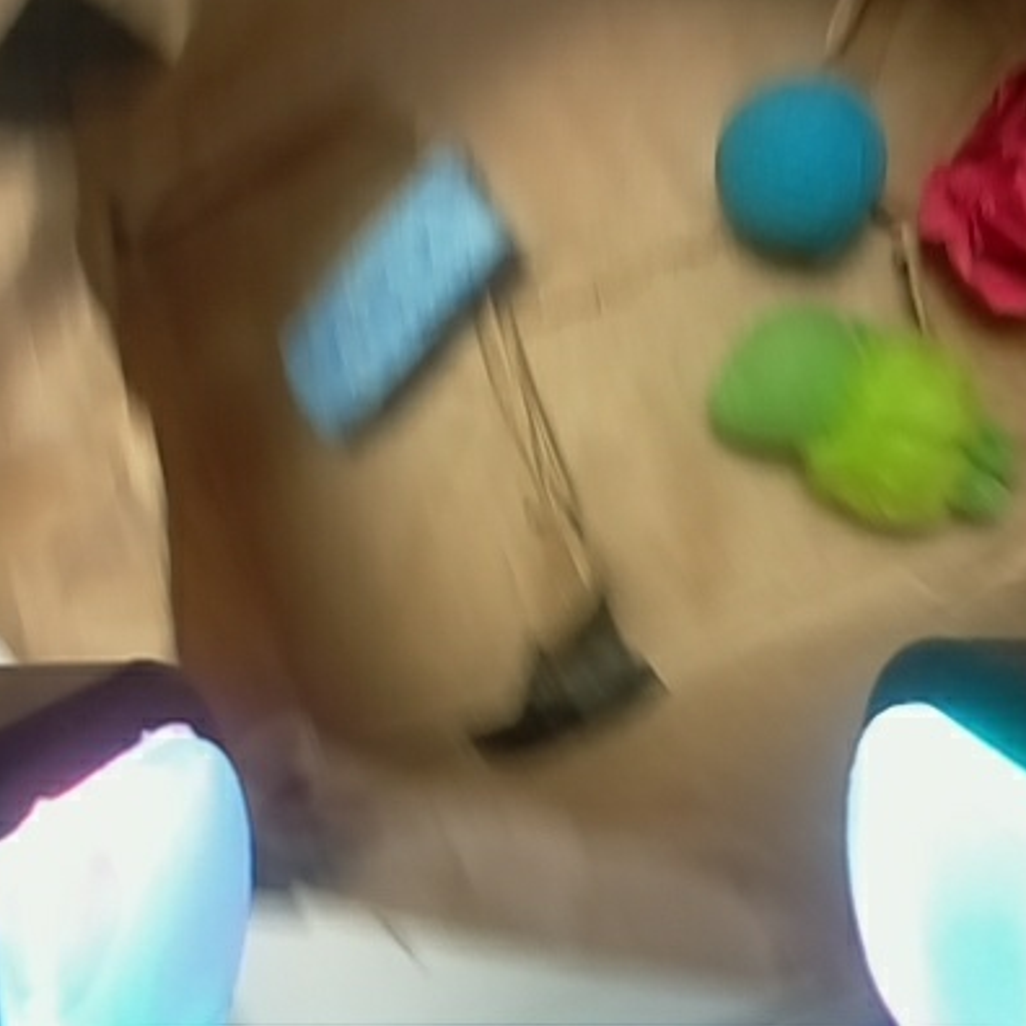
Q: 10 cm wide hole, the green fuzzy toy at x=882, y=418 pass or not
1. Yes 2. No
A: 1
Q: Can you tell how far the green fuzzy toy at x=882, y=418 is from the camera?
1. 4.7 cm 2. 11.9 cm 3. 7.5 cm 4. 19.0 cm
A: 4
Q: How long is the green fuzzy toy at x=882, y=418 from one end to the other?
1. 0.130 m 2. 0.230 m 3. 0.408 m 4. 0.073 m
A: 4
